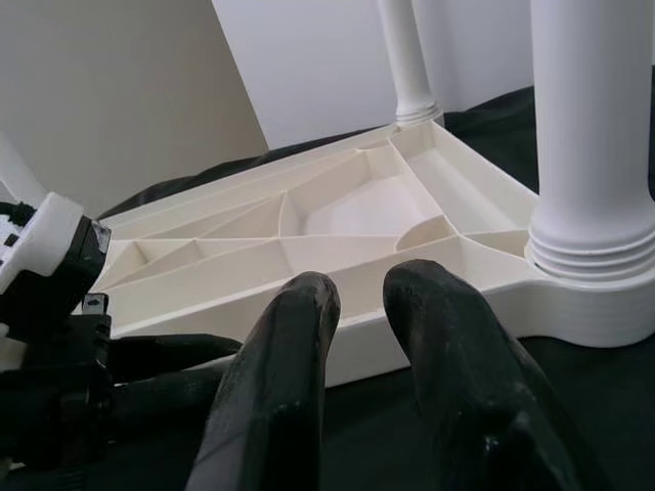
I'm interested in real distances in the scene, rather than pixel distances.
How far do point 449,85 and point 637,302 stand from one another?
1.353ft

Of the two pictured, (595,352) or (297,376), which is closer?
(297,376)

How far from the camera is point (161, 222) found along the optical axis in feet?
1.461

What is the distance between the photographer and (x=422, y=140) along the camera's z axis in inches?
20.09

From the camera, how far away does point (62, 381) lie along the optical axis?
0.160 meters

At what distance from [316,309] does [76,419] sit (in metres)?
0.140

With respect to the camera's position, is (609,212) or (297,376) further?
(609,212)

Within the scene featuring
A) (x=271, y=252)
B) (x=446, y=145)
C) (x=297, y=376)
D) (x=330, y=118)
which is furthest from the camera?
(x=330, y=118)

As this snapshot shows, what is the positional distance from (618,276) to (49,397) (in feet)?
0.800

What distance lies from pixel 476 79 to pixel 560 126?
0.375m

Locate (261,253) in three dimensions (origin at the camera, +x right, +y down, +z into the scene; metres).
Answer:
(-0.048, 0.010, 0.296)

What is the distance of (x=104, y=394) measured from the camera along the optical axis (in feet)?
0.554

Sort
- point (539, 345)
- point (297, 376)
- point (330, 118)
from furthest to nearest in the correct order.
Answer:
point (330, 118) → point (539, 345) → point (297, 376)

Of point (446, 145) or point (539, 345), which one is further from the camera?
point (446, 145)

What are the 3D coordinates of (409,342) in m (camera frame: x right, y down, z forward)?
(0.017, 0.021, 0.085)

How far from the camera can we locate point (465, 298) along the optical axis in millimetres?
74

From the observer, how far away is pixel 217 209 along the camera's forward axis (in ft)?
1.445

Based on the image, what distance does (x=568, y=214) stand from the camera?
19.4cm

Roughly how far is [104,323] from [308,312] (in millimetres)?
166

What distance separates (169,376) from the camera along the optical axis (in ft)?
0.623

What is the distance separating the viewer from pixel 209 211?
0.439 m

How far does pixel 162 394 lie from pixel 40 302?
6.2cm

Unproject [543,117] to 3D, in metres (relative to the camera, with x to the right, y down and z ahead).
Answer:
(0.098, -0.056, 0.189)
